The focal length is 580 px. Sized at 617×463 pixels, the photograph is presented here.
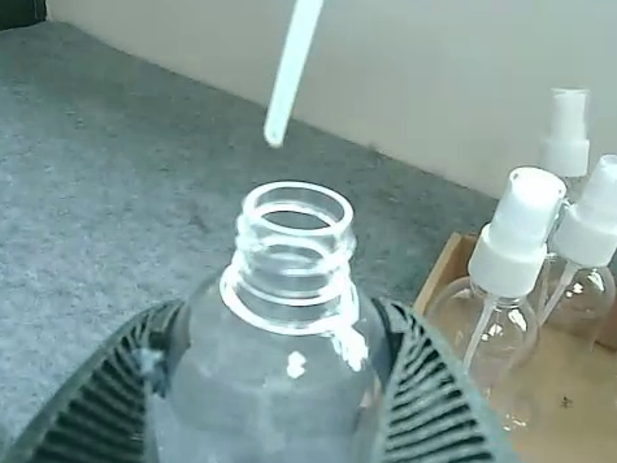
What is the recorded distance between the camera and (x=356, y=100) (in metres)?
0.52

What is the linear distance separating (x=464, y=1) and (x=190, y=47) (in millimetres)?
294

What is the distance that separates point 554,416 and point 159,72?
0.50 m

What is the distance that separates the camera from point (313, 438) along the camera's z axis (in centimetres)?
10.1

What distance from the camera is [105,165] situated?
17.73 inches

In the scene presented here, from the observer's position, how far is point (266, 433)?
0.10 metres

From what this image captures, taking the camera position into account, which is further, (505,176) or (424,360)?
(505,176)

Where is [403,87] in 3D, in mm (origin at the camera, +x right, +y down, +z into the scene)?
(80, -122, 492)

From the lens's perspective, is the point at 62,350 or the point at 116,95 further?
the point at 116,95

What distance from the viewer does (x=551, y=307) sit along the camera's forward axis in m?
0.26

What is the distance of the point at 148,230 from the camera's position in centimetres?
39.0

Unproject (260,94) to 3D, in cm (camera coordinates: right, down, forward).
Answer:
(-4.8, -13.7, 57.9)

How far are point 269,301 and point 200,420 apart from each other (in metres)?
0.02

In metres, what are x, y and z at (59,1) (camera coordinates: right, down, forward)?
(-0.299, -0.275, 0.687)

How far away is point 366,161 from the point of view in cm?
50.7

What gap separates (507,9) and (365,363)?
39.2 centimetres

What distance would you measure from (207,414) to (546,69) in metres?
0.41

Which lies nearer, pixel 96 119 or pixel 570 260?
pixel 570 260

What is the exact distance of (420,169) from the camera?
0.51m

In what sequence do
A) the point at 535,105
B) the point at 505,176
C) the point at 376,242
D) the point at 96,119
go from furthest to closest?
the point at 96,119
the point at 505,176
the point at 535,105
the point at 376,242

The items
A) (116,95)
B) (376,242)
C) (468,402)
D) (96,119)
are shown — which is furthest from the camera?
(116,95)

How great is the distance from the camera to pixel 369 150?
0.53 metres
